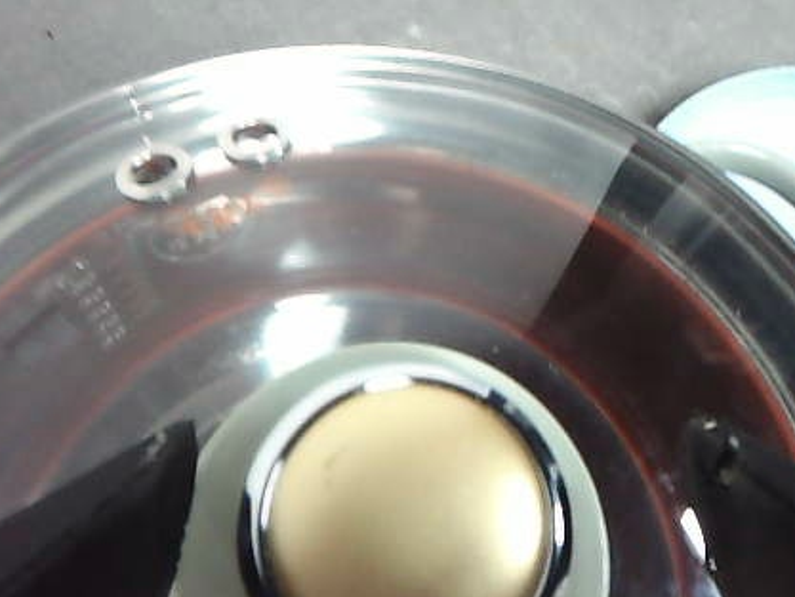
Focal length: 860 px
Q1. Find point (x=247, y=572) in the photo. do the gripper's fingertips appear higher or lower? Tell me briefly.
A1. The gripper's fingertips are higher in the photo.

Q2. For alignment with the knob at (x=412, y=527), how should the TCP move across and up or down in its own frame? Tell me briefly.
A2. About 0.004 m to the left and 0.002 m down.

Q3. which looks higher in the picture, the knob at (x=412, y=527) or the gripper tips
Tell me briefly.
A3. In the picture, the gripper tips appear higher than the knob at (x=412, y=527).

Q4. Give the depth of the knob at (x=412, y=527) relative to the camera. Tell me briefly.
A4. Approximately 0.117 m.

